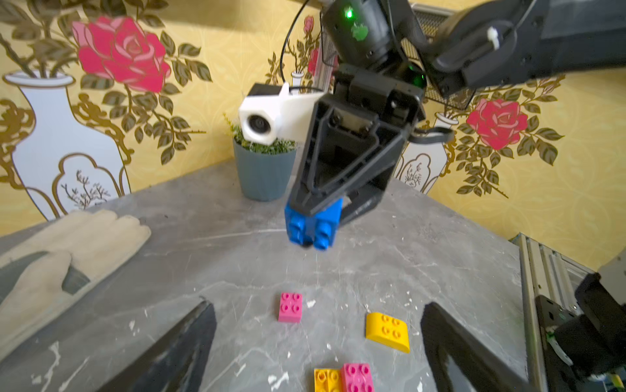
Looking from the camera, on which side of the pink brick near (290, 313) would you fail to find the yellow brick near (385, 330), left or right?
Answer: left
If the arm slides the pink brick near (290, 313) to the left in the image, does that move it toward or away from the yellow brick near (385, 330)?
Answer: away from
